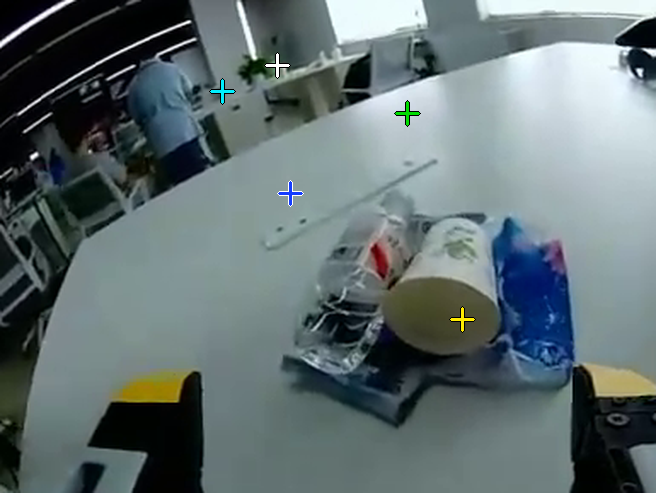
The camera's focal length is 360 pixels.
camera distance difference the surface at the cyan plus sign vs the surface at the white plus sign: 1292 mm
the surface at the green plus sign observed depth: 814 mm
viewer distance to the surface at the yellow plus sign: 203 mm
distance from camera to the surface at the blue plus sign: 609 mm
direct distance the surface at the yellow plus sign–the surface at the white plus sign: 3612 mm
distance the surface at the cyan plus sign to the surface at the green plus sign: 4481 mm
